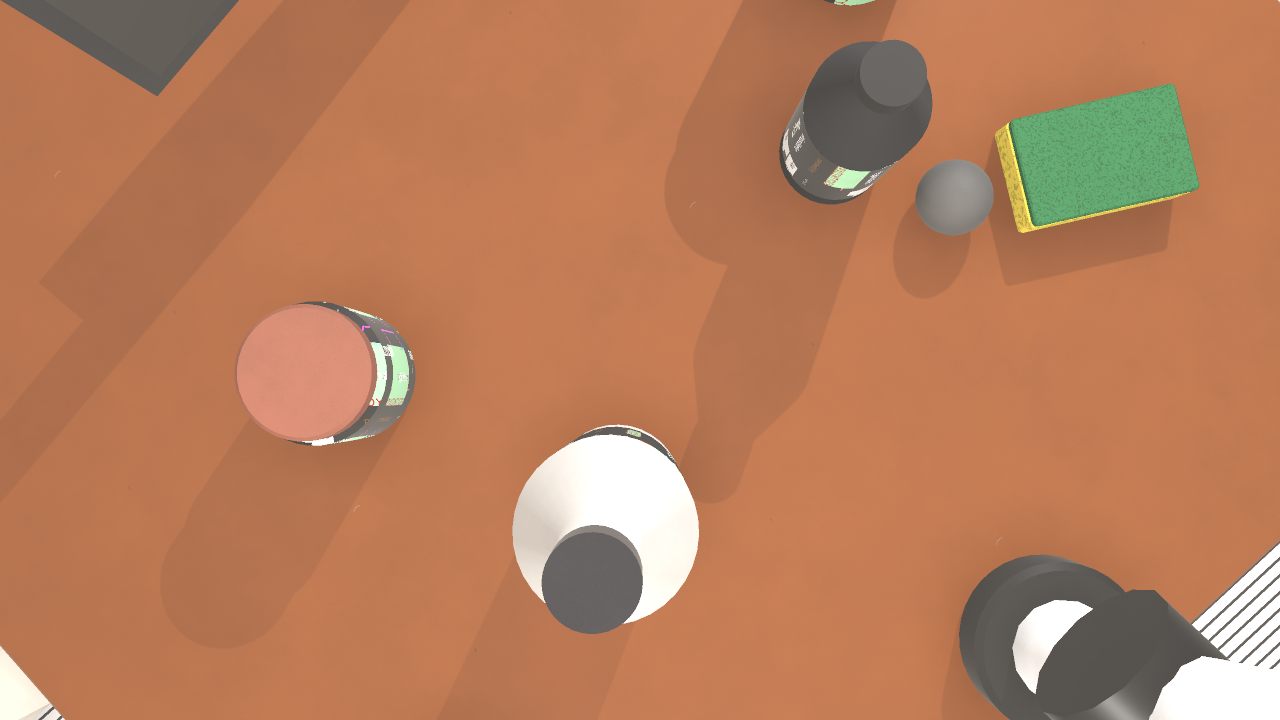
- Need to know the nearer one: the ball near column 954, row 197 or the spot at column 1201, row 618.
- the ball near column 954, row 197
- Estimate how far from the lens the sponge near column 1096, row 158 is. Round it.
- 58 centimetres
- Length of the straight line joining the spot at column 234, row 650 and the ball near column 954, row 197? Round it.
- 49 centimetres
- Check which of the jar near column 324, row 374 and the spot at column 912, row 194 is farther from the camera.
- the spot at column 912, row 194
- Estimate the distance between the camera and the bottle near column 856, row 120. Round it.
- 49 centimetres
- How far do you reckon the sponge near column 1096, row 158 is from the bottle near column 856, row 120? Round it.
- 18 centimetres
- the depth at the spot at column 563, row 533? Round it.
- 34 centimetres
